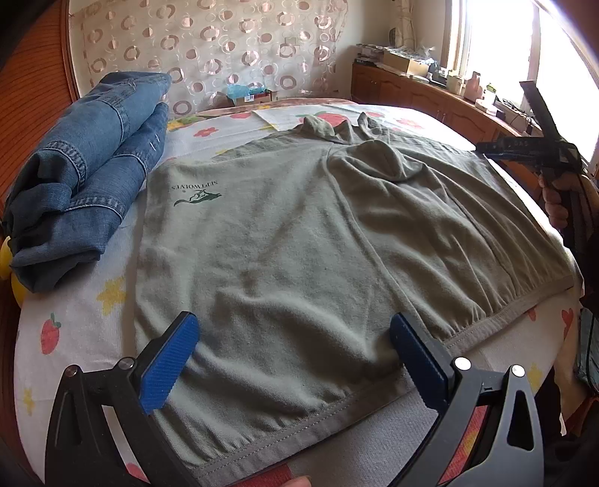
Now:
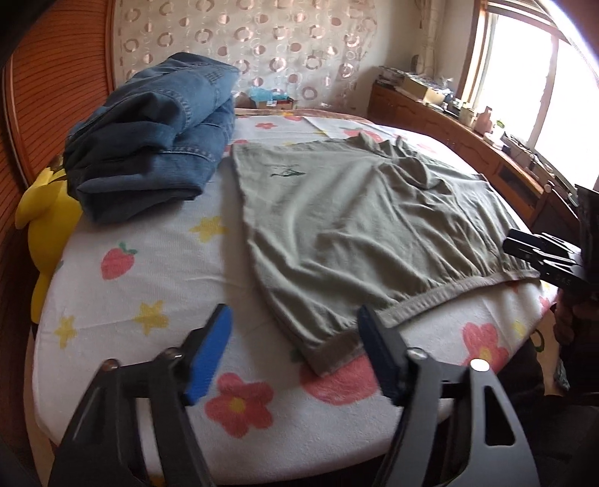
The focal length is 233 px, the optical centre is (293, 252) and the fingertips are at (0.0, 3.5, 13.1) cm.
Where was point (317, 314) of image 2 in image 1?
[193, 429]
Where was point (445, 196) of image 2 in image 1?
[430, 191]
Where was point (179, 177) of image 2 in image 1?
[75, 241]
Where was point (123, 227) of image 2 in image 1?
[54, 295]
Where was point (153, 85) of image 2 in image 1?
[48, 138]
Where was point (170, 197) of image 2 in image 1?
[76, 262]
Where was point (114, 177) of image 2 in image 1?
[30, 249]
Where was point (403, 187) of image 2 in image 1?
[367, 186]
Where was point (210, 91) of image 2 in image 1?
[110, 120]
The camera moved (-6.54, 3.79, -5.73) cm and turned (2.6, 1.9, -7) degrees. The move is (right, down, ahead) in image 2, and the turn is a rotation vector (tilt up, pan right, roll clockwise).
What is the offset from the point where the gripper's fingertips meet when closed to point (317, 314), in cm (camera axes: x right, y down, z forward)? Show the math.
Match in image 1: (193, 429)
Lens distortion: too large to triangulate
Depth by eye ≈ 12.4 cm
Right of the camera = (x − centre x) × depth ÷ focal length = (317 − 293) × 12.4 ÷ 233 = 1.3 cm
Down from the camera = (y − centre y) × depth ÷ focal length = (314 − 252) × 12.4 ÷ 233 = 3.3 cm
From the fingertips = (right, down, depth) − fingertips = (1.3, 3.3, 12.4) − (0.0, 3.5, 13.1) = (1.3, -0.2, -0.7) cm
Is that point where the fingertips would close? yes
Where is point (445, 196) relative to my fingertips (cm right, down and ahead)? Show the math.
Match in image 1: (430, 191)
Lens distortion: too large to triangulate
Depth by eye ≈ 23.9 cm
Right of the camera ≈ 19.0 cm
Down from the camera ≈ -7.0 cm
From the fingertips = (right, down, depth) − fingertips = (19.0, -7.0, 23.9) − (0.0, 3.5, 13.1) = (19.0, -10.5, 10.8) cm
Is that point where the fingertips would close? no
